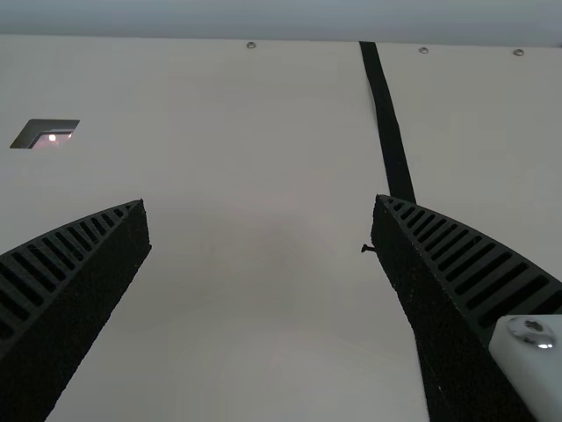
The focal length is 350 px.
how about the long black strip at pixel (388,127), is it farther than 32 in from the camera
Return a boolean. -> false
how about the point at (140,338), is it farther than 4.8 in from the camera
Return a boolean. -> true
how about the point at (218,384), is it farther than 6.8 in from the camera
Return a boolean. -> true
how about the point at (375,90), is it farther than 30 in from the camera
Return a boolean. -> false
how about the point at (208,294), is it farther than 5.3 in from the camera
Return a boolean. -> true
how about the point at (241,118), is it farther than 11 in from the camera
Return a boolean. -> true
